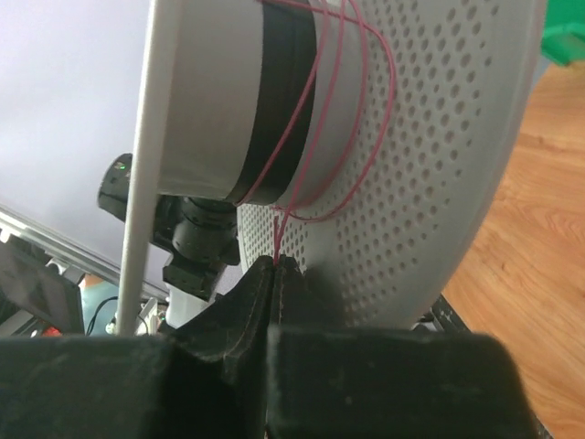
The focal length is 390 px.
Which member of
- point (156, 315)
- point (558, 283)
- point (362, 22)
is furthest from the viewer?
point (156, 315)

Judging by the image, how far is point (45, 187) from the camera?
72.8 centimetres

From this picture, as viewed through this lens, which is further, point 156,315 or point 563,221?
point 156,315

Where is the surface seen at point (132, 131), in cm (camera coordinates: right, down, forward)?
(-28.8, -15.8, 69.8)

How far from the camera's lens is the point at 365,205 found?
11.6 cm

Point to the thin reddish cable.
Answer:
(324, 110)

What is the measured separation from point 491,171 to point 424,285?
0.100 feet

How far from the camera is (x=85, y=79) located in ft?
2.196

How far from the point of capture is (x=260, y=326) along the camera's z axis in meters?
0.081

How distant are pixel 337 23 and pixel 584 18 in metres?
0.670

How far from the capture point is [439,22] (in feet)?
0.304

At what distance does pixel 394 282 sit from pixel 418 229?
0.016m

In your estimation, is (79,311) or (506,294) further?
(79,311)

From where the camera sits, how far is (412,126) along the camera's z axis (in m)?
0.100

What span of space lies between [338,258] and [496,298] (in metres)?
0.428

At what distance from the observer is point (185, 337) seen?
0.072m

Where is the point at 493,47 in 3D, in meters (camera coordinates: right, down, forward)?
(0.041, -0.035, 0.079)

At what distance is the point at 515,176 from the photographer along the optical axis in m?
0.561
